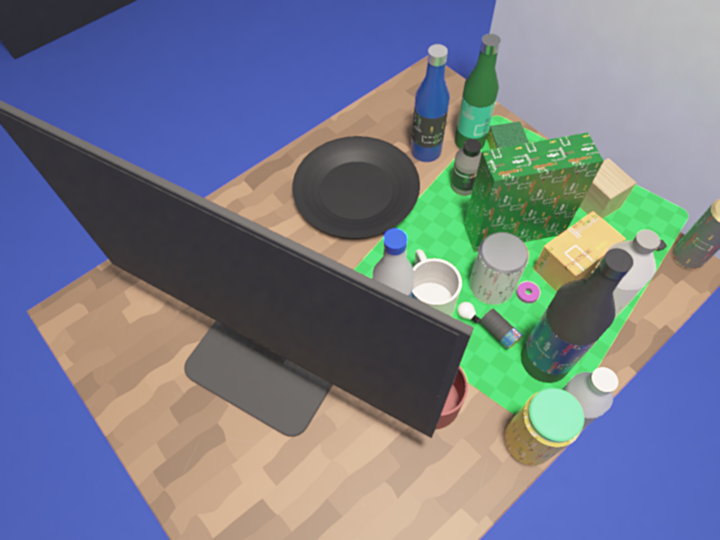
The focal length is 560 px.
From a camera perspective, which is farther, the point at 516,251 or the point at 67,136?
the point at 516,251

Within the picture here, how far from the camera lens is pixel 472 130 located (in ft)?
3.359

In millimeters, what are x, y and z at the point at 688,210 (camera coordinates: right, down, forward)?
(711, -130, 1213)

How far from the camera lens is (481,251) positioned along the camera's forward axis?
2.747ft

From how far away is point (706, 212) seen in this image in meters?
0.857

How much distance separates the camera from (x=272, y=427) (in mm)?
818

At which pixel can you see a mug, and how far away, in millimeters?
(436, 283), 931 millimeters

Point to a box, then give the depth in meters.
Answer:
(531, 188), 0.832 meters

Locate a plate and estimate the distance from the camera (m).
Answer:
(355,186), 1.039 m

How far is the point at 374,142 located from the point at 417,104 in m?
0.136

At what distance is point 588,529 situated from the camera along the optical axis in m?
1.492

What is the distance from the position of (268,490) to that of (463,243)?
50.6 cm

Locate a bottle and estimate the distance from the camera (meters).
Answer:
(574, 319), 0.681 meters

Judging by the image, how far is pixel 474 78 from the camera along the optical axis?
37.14 inches

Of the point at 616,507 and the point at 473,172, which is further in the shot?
the point at 616,507

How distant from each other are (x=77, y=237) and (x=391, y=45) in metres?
1.516

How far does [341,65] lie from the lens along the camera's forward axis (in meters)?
2.411

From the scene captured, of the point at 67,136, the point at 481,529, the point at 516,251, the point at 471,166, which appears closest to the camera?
the point at 67,136

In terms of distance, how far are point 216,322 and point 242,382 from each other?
114 mm

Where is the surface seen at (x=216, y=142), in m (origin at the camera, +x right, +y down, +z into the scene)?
(-0.565, -0.502, 2.205)

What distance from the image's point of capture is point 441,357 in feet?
1.648
